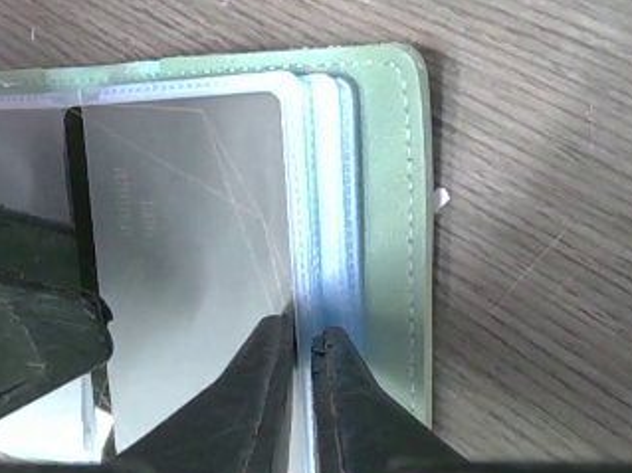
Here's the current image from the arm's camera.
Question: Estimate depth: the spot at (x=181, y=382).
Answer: Roughly 6.7 inches.

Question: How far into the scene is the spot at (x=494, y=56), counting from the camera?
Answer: The camera is 5.2 inches from the spot at (x=494, y=56).

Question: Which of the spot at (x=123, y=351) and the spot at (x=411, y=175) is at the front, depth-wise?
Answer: The spot at (x=411, y=175) is closer to the camera.

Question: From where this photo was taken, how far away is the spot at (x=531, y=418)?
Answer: It's 5.4 inches away.

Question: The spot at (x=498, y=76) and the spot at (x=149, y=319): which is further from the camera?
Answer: I'd go with the spot at (x=149, y=319).

